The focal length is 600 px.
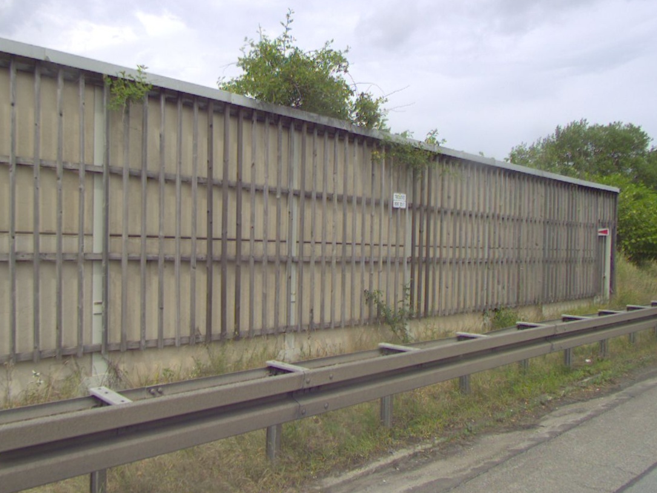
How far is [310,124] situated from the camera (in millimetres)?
7212

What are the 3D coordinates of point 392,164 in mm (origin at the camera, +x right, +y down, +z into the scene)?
(850, -1087, 8518)

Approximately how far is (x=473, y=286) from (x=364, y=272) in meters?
3.02

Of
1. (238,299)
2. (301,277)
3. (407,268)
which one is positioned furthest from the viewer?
(407,268)

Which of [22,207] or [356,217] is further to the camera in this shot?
[356,217]

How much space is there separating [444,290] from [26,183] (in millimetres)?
6676

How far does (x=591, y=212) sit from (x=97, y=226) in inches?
479

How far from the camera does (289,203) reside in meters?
7.02

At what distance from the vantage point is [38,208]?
4773 mm

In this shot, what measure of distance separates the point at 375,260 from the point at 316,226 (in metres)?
1.18

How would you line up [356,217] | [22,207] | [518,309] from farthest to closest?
[518,309]
[356,217]
[22,207]

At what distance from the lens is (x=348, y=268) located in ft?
26.1

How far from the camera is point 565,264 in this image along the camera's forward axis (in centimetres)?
1326

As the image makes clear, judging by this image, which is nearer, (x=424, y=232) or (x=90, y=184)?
(x=90, y=184)

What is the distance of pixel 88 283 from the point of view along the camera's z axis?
5137 millimetres

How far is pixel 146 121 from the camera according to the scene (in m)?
5.49

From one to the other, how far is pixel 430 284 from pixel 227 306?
3919 mm

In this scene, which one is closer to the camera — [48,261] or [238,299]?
[48,261]

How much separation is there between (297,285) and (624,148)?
3670cm

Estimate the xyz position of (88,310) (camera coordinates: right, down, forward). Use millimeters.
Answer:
(-2138, 550, 5125)

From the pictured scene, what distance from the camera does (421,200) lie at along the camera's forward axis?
916 cm

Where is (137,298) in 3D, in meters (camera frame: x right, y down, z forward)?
(-1.81, 0.48, 5.49)

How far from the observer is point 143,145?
5.44 metres
